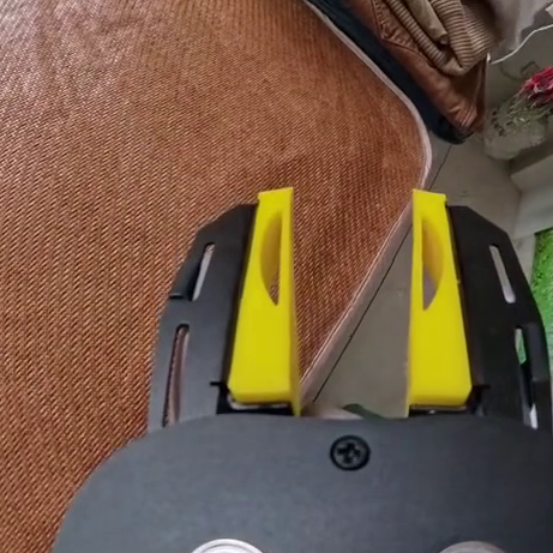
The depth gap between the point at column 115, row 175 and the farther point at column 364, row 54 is 252 mm.
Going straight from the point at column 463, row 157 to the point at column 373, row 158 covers 2357 mm.
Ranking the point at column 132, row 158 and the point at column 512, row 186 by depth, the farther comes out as the point at column 512, row 186.
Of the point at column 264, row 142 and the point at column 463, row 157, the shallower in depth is the point at column 264, row 142.
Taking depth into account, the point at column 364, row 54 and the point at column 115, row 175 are 718 mm apart.
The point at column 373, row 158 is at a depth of 742 mm.
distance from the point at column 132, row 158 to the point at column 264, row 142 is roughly 255 mm
